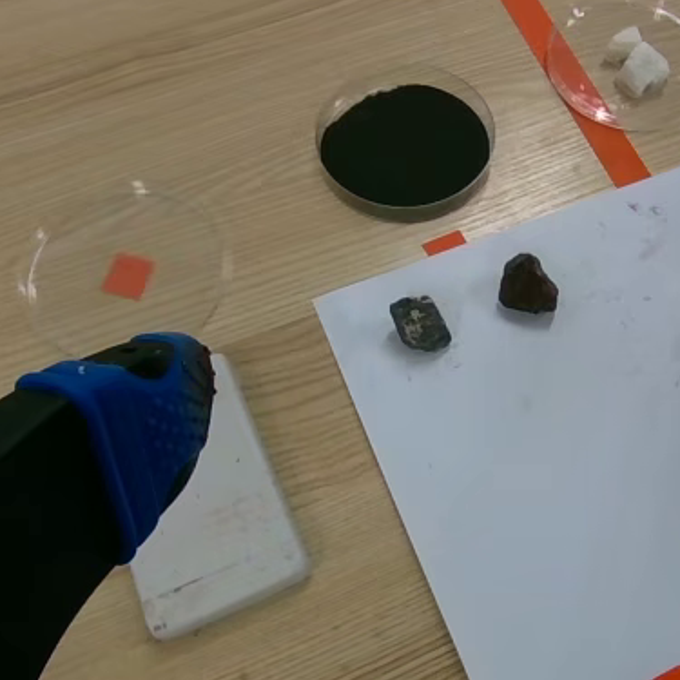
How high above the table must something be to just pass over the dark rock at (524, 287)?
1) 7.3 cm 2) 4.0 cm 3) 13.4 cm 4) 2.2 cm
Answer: 4
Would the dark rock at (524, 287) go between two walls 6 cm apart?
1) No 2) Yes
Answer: 2
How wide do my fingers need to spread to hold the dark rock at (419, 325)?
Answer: 2.0 cm.
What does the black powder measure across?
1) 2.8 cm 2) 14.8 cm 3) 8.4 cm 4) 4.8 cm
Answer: 3
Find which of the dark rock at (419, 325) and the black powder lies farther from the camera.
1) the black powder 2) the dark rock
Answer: 1
